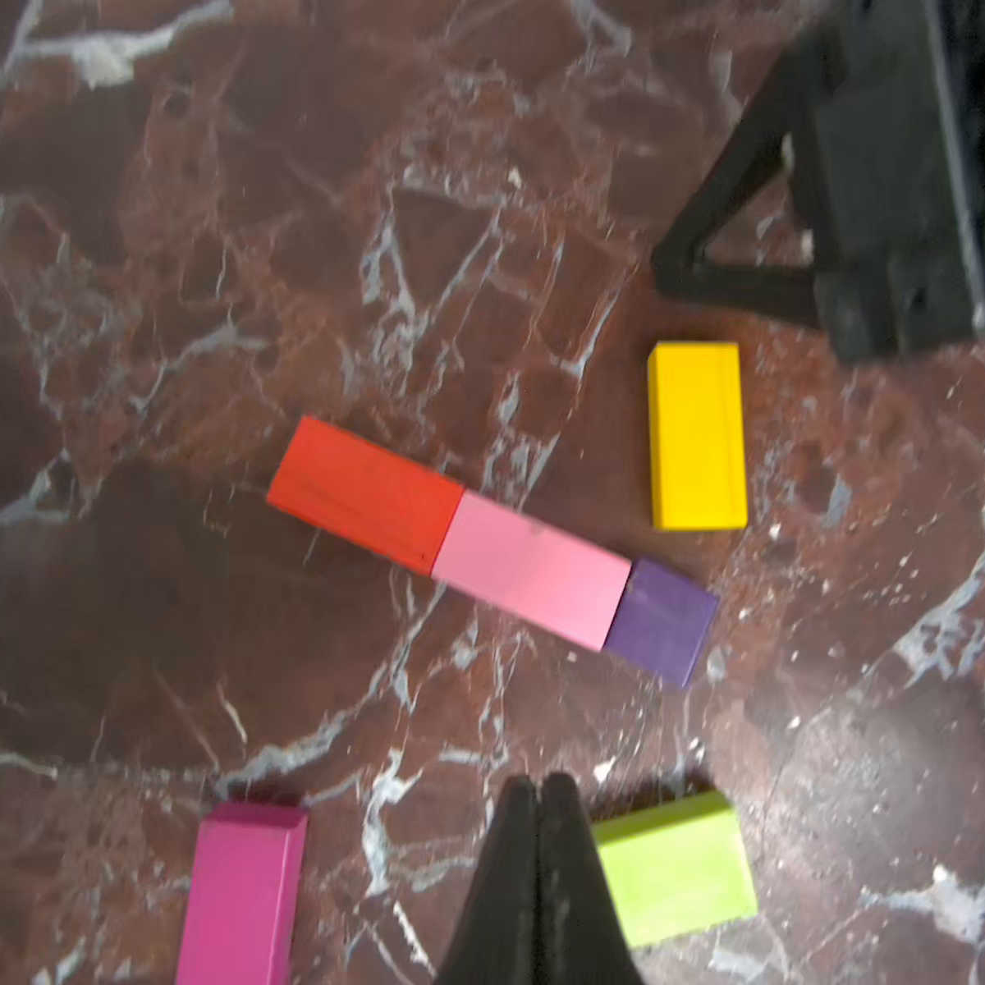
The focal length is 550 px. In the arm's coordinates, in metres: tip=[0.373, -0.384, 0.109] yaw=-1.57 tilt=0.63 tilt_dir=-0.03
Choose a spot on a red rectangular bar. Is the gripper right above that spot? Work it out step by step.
Red rectangular bar: at (367, 495)
Where the gripper would land: (534, 697)
Gap right in the picture ≈ -0.055 m
Gap up in the picture ≈ 0.063 m
Picture right, in the arm's axes = (cos(yaw), sin(yaw)) = (cos(-1.57), sin(-1.57)) = (0.001, -1.000)
Picture up, in the arm's axes = (-sin(yaw), cos(yaw)) = (1.000, 0.001)
Move = gap right · picture right + gap up · picture up = -0.055 · (0.001, -1.000) + 0.063 · (1.000, 0.001) = (0.063, 0.055) m
New position = tip + move = (0.373, -0.384) + (0.063, 0.055) = (0.436, -0.329) m
Distance to move = √(0.063² + 0.055²) = 0.084 m
Lined up (within 0.02 m)? 0.084 ≥ 0.02, so no
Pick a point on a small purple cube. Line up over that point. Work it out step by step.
Small purple cube: at (662, 622)
Where the gripper would land: (534, 697)
Gap right in the picture ≈ 0.041 m
Gap up in the picture ≈ 0.024 m
Picture right, in the arm's axes = (cos(yaw), sin(yaw)) = (cos(-1.57), sin(-1.57)) = (0.001, -1.000)
Picture up, in the arm's axes = (-sin(yaw), cos(yaw)) = (1.000, 0.001)
Move = gap right · picture right + gap up · picture up = 0.041 · (0.001, -1.000) + 0.024 · (1.000, 0.001) = (0.024, -0.041) m
New position = tip + move = (0.373, -0.384) + (0.024, -0.041) = (0.397, -0.425) m
Distance to move = √(0.024² + (-0.041)²) = 0.048 m
Lined up before moving (within 0.02 m)? 0.048 ≥ 0.02, so no
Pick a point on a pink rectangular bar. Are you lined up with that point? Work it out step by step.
Pink rectangular bar: at (531, 585)
Where the gripper would land: (534, 697)
Gap right in the picture ≈ -0.001 m
Gap up in the picture ≈ 0.035 m
Picture right, in the arm's axes = (cos(yaw), sin(yaw)) = (cos(-1.57), sin(-1.57)) = (0.001, -1.000)
Picture up, in the arm's axes = (-sin(yaw), cos(yaw)) = (1.000, 0.001)
Move = gap right · picture right + gap up · picture up = -0.001 · (0.001, -1.000) + 0.035 · (1.000, 0.001) = (0.035, 0.001) m
New position = tip + move = (0.373, -0.384) + (0.035, 0.001) = (0.408, -0.383) m
Distance to move = √(0.035² + 0.001²) = 0.035 m
Lined up (within 0.02 m)? 0.035 ≥ 0.02, so no
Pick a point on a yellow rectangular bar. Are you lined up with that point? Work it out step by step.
Yellow rectangular bar: at (696, 436)
Where the gripper would land: (534, 697)
Gap right in the picture ≈ 0.055 m
Gap up in the picture ≈ 0.082 m
Picture right, in the arm's axes = (cos(yaw), sin(yaw)) = (cos(-1.57), sin(-1.57)) = (0.001, -1.000)
Picture up, in the arm's axes = (-sin(yaw), cos(yaw)) = (1.000, 0.001)
Move = gap right · picture right + gap up · picture up = 0.055 · (0.001, -1.000) + 0.082 · (1.000, 0.001) = (0.082, -0.055) m
New position = tip + move = (0.373, -0.384) + (0.082, -0.055) = (0.455, -0.439) m
Distance to move = √(0.082² + (-0.055)²) = 0.099 m
Lined up (within 0.02 m)? 0.099 ≥ 0.02, so no
